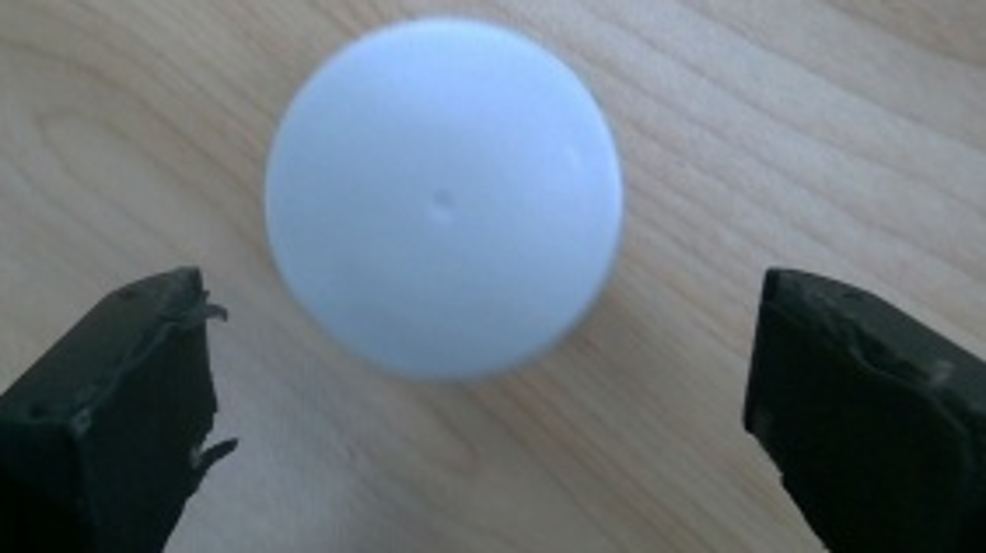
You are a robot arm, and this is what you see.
I'm wondering whether the white ball is less wide than 2 cm.
A) No B) Yes

A

How far is the white ball from where the picture was taken?
A) 8 cm B) 14 cm C) 25 cm

A

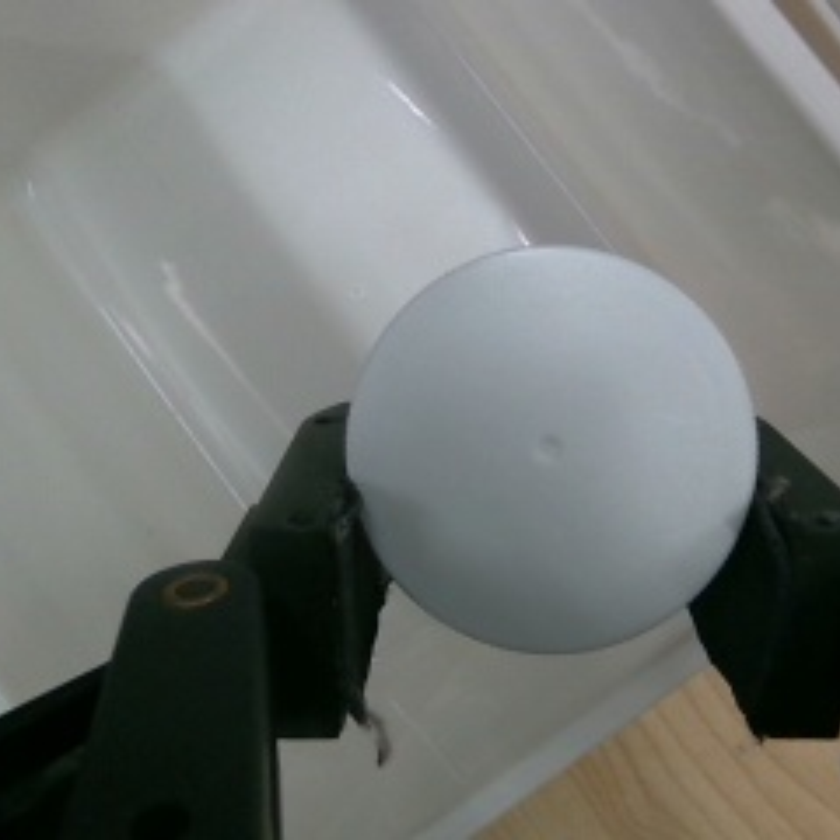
How far is the white ball from where the picture was taken?
A) 4 cm B) 6 cm C) 8 cm D) 3 cm

C

